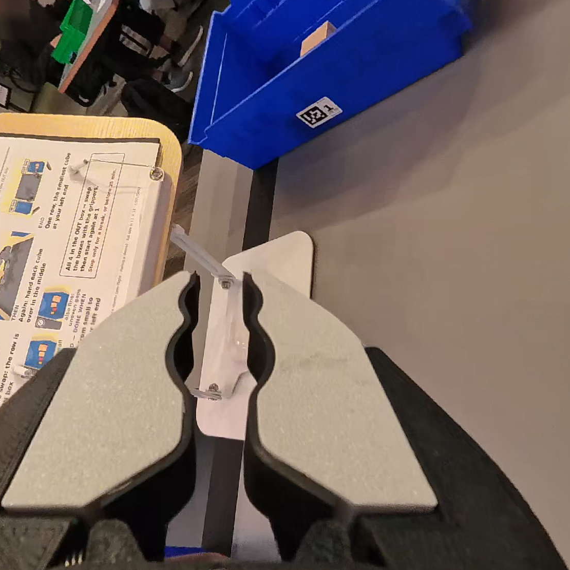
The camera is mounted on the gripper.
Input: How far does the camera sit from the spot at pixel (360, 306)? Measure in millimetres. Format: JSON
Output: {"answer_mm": 385}
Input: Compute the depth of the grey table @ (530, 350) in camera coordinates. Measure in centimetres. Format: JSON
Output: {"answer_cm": 28.8}
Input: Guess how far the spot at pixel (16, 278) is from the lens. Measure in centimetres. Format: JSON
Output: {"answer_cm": 33.0}
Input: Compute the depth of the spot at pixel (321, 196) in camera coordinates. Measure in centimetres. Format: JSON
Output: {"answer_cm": 46.8}
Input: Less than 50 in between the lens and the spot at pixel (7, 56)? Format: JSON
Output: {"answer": false}
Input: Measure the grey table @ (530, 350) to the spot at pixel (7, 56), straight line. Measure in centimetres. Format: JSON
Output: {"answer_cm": 346.8}
